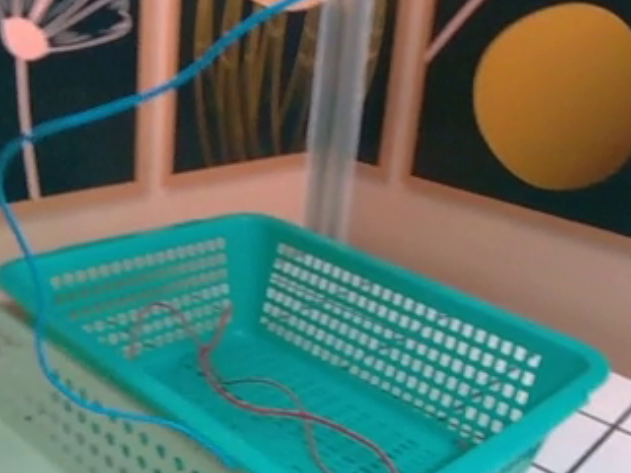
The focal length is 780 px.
**If I'm looking through this camera, how far away is the spot at (36, 442)? Roughly is fine.**
20 inches

**Depth-wise, which is further back, the spot at (486, 290) or the spot at (507, 432)?**
the spot at (486, 290)

**From where the camera stands, is the spot at (48, 353) or the spot at (225, 418) closer?**
the spot at (48, 353)

**How far off is the spot at (233, 188) from whoever took this picture? Roughly is fine.**
33 inches

**From the camera, how far is the spot at (322, 48)? Roughly is fine.**
35 inches

